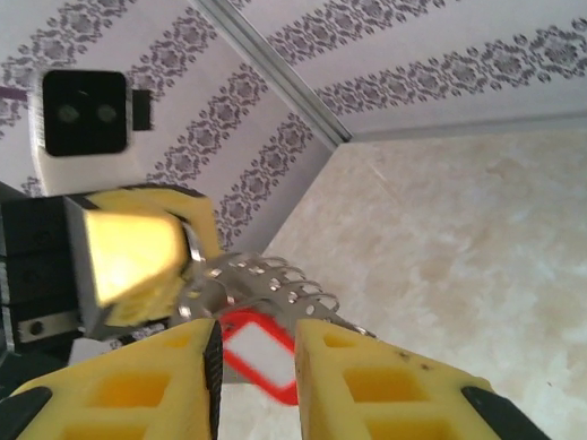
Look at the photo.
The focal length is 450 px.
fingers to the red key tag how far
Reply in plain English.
4.0 cm in a straight line.
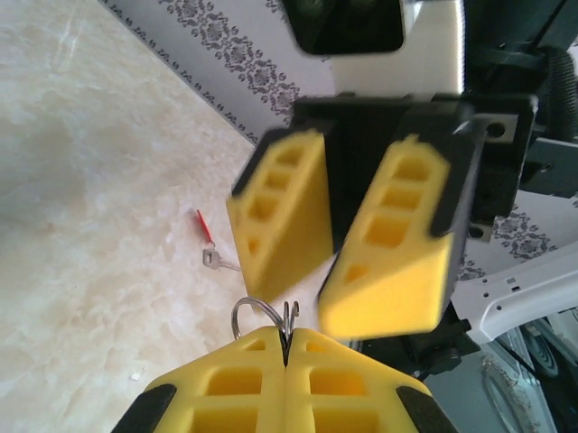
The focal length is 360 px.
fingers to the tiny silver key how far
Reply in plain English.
33.8 cm in a straight line.
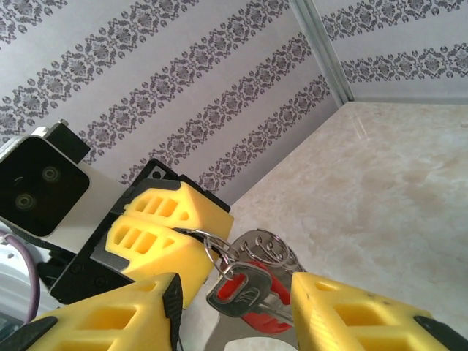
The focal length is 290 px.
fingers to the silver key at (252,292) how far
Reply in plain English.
3.6 cm in a straight line.
